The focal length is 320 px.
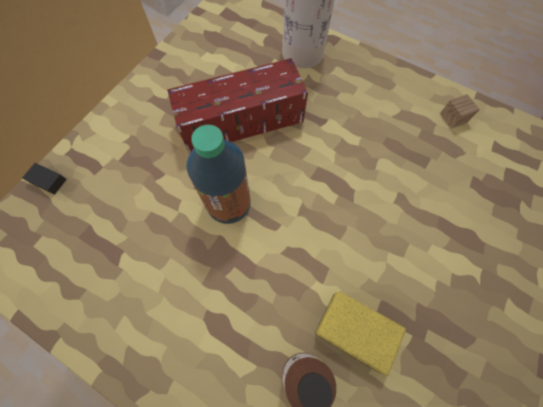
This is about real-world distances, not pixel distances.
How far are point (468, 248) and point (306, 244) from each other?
0.739ft

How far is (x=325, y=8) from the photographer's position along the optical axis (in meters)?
0.462

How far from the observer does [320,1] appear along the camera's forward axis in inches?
17.62

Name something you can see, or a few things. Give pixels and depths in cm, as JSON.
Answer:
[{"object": "sponge", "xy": [361, 332], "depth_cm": 37.1}, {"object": "box", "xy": [241, 102], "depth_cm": 44.5}, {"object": "cube", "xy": [459, 111], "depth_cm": 48.6}, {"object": "bottle", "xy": [219, 175], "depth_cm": 33.2}]

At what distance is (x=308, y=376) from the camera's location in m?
0.282

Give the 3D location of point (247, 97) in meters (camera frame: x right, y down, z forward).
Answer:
(-0.034, -0.151, 0.448)

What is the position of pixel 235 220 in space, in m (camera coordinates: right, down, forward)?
(-0.051, 0.025, 0.447)

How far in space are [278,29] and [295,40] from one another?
0.109 metres

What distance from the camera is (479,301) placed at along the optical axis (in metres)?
0.414

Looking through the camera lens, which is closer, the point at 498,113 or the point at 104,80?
the point at 498,113

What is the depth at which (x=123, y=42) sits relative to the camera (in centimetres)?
87.3

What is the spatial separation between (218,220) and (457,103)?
40.9cm

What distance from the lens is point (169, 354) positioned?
1.278 feet

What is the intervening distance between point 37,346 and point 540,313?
1.295 metres

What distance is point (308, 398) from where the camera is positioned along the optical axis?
0.276 metres

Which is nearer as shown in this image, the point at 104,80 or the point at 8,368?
the point at 104,80

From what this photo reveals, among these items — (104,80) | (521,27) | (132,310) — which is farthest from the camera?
(521,27)

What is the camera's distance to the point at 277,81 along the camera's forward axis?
458 millimetres
